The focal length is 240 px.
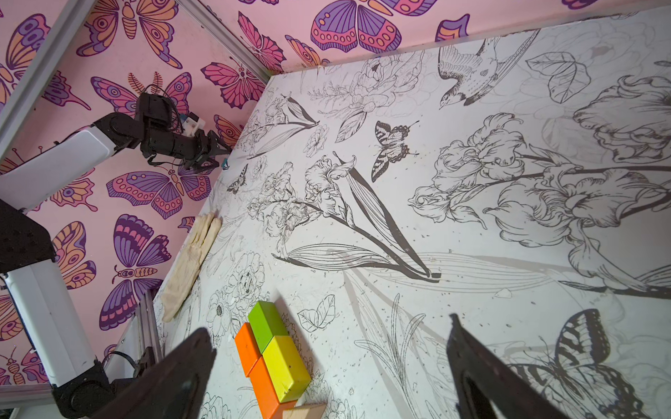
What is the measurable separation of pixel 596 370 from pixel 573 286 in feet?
0.16

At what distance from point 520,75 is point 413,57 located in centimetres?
15.8

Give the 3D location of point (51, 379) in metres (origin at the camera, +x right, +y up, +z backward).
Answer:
(-0.458, -0.257, -0.377)

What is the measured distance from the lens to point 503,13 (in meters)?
0.30

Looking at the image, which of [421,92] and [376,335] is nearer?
[376,335]

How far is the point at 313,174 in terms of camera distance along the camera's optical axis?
1.385 feet

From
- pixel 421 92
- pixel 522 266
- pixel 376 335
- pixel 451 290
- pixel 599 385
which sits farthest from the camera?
pixel 421 92

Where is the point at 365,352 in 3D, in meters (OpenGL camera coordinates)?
(0.031, -0.142, -0.262)

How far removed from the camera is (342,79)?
1.541 feet

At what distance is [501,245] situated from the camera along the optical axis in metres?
0.22

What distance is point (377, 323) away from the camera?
265mm

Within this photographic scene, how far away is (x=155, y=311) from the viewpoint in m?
0.64

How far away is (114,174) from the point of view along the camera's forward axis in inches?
23.60

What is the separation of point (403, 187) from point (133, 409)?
288 millimetres

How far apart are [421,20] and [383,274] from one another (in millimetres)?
351

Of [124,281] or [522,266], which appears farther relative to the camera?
[124,281]

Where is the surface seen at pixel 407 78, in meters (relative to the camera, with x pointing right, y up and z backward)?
(0.107, 0.184, -0.364)

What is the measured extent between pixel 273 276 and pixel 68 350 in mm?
368

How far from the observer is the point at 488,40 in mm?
302

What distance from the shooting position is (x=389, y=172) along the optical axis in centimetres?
32.5

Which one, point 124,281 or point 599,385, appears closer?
point 599,385

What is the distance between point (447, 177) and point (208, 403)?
47.2 cm

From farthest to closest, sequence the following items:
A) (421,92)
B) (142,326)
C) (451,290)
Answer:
(142,326)
(421,92)
(451,290)
